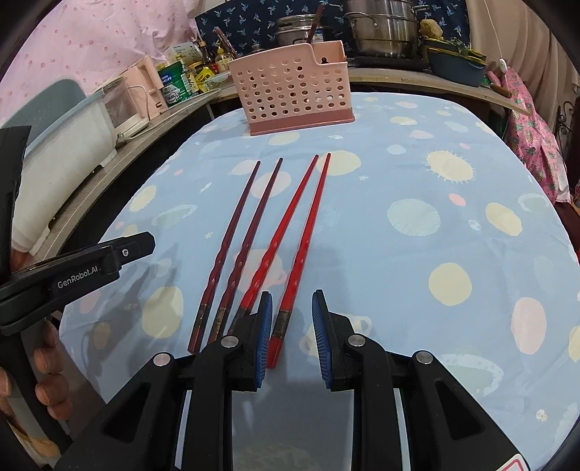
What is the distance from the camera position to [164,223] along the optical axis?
0.25 metres

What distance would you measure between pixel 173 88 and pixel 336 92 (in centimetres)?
76.3

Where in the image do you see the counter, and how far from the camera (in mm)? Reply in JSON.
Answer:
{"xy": [435, 217], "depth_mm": 167}

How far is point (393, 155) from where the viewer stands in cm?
23.7

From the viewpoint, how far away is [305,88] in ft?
0.95

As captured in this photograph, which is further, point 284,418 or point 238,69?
point 238,69

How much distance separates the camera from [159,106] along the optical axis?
1.962ft

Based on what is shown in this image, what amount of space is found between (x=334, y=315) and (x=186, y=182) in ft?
0.99

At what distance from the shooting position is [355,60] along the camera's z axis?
0.58m

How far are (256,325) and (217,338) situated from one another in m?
0.07

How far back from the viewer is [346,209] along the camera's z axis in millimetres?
197

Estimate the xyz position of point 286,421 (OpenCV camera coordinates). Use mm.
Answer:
(-3, 104, 100)

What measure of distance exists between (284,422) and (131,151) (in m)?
0.52

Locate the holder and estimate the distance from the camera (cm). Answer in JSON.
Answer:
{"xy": [297, 94], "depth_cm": 29.8}

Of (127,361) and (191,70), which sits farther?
(191,70)

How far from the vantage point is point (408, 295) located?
13.4 cm

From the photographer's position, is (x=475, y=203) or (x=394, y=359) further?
(x=475, y=203)

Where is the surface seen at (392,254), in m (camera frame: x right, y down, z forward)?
(0.076, 0.008, 0.157)

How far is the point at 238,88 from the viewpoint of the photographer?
0.992 ft
